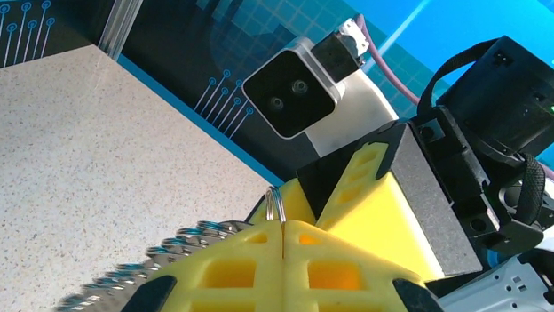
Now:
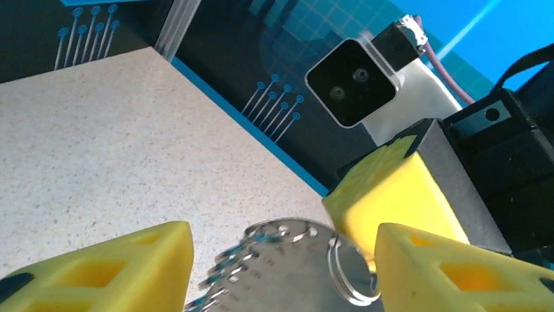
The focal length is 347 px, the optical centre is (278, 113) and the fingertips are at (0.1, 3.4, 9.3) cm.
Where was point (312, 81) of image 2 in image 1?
[250, 90]
